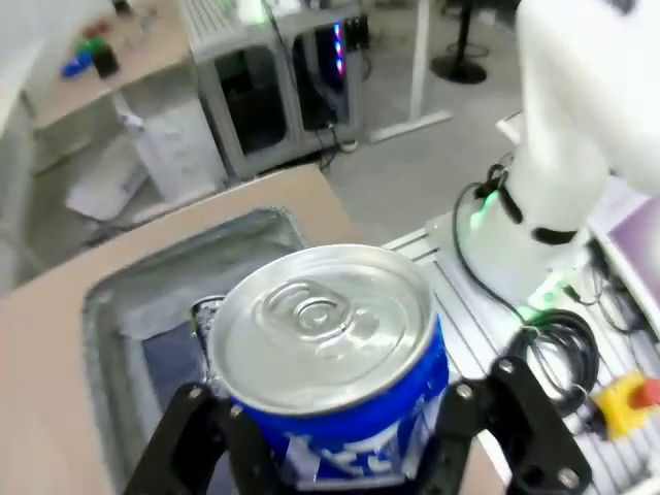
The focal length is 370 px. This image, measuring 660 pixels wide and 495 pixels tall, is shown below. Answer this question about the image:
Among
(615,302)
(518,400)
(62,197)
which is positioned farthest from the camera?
(62,197)

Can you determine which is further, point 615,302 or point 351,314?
point 615,302

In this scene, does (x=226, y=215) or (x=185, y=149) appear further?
(x=185, y=149)

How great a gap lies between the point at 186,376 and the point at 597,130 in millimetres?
431

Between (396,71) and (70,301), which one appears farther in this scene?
(396,71)

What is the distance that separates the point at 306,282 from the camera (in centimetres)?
12.6

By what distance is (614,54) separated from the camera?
0.195m

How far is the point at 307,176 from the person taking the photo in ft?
1.549

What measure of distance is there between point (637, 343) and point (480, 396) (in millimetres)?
558

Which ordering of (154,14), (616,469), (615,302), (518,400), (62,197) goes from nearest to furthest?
(518,400) → (616,469) → (615,302) → (154,14) → (62,197)

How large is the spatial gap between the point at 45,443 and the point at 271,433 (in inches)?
15.23

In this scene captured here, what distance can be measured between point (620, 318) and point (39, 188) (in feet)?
8.823

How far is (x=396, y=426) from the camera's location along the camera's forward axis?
97 mm

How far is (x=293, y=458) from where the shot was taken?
0.314ft

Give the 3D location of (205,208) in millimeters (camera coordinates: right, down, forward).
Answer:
(-157, -56, 452)

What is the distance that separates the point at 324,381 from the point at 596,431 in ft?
1.637

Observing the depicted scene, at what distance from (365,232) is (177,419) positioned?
1397mm

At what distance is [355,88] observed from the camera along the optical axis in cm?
140.7

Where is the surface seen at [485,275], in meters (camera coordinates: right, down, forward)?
(0.214, 0.031, 0.486)

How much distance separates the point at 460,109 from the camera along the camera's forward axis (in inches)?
74.52

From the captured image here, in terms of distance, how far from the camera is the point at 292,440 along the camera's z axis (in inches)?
3.75

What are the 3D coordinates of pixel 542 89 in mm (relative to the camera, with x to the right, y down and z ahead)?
(197, -152, 283)

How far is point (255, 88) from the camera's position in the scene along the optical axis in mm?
1552
